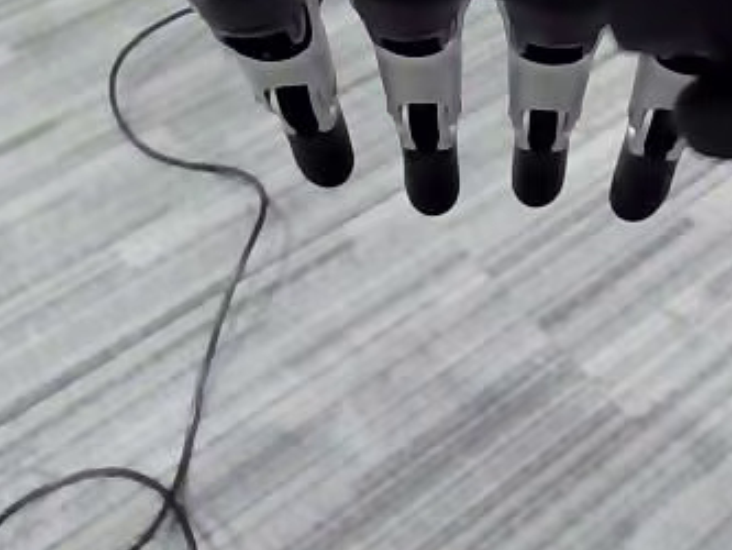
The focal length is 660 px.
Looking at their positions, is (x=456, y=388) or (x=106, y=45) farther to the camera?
(x=106, y=45)

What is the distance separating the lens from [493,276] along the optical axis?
1.887 ft

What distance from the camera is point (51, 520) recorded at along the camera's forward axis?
507 millimetres

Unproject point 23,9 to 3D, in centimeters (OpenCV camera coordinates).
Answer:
(-38.0, -29.6, 89.6)

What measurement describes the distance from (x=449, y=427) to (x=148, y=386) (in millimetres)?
242

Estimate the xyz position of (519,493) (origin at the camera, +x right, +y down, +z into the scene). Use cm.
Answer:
(11.0, 15.8, 45.5)

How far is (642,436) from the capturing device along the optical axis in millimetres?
462

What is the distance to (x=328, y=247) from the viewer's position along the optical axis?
622 mm

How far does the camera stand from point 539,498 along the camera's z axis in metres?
0.450

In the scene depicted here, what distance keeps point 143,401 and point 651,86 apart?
505 mm

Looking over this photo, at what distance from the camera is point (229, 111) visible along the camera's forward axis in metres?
0.749

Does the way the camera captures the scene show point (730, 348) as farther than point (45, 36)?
No

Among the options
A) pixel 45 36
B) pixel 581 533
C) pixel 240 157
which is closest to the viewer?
pixel 581 533

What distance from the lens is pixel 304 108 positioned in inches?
5.85

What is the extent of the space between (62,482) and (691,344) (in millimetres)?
493

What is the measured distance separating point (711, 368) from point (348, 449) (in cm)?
29.5

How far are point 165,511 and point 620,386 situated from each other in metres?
0.352

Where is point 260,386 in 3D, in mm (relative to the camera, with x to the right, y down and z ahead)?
(-82, 89, 545)

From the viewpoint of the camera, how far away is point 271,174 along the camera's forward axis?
68.5 centimetres

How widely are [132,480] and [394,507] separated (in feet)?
0.636

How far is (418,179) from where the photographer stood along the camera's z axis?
0.189 meters

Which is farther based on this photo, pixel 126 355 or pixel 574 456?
pixel 126 355

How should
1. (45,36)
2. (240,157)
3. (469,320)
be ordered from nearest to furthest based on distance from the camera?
(469,320), (240,157), (45,36)
